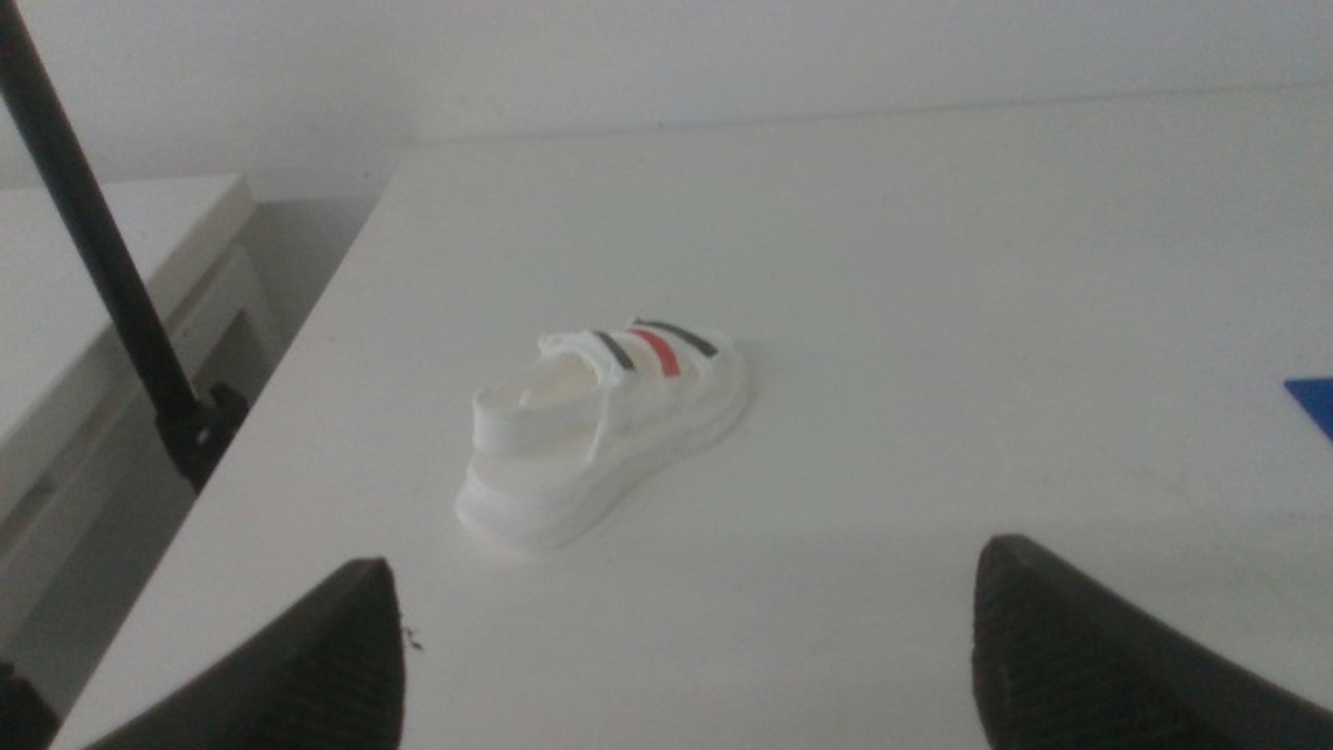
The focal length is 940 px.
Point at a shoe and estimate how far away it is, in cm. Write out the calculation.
Pixel: (605, 434)
Edge pixels: (538, 345), (635, 485)
Apparent size = sqrt((635 - 538)^2 + (485 - 345)^2) = 170 px
Physical size ≈ 6.1 cm
Depth = focal length * physical size / apparent size = 940 * 6.1 / 170 = 33.7 cm
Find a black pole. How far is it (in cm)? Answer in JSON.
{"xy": [105, 248], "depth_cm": 43.2}
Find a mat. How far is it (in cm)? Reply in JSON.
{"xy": [1315, 403], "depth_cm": 34.3}
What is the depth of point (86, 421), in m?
0.44
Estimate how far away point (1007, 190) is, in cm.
50.3
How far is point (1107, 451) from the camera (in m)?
0.33
